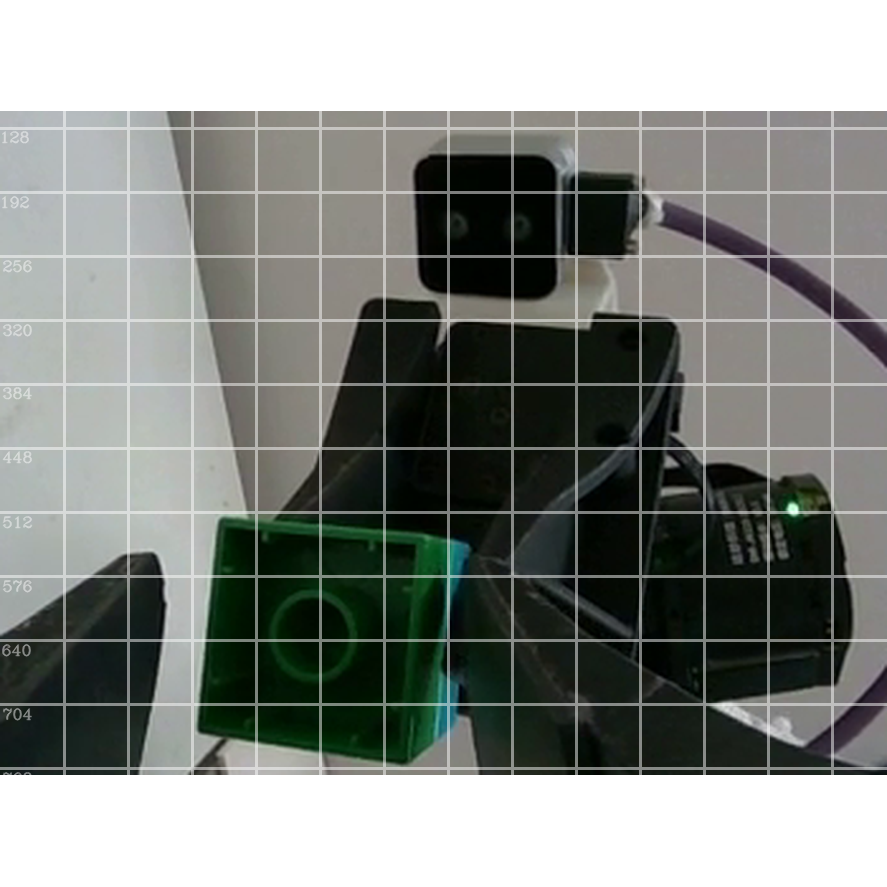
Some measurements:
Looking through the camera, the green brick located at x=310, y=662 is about 14.8 cm away.
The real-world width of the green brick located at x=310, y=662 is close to 3.6 cm.
